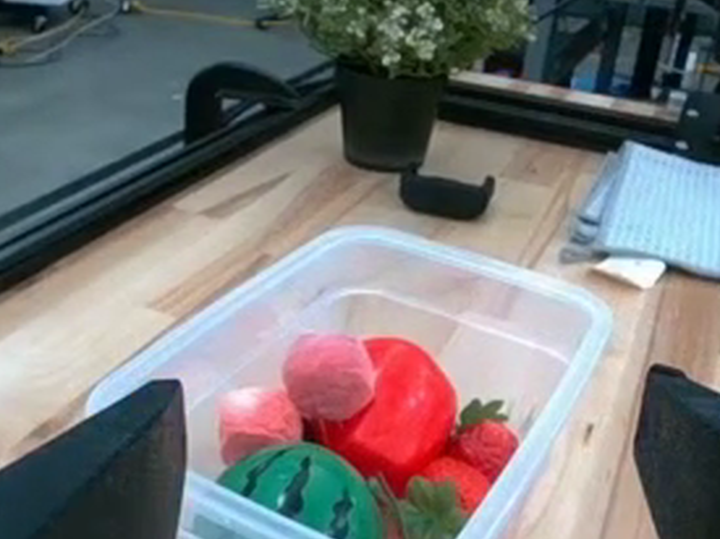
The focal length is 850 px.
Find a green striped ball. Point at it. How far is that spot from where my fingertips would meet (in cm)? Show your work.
Where the fingertips would meet: at (407, 412), depth ~ 11.0 cm
Green striped ball: at (299, 493), depth ~ 25.2 cm
Ahead = object depth - fingertip depth = 25.2 - 11.0 = 14.2 cm
Right of the fingertips ~ -1.9 cm
Down from the fingertips ~ 4.9 cm
Straight-line distance = sqrt(ahead**2 + right**2 + down**2) = sqrt(14.2**2 + (-1.9)**2 + 4.9**2) = 15.1 cm
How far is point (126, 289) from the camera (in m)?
0.467
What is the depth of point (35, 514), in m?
0.069
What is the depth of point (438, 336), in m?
0.357
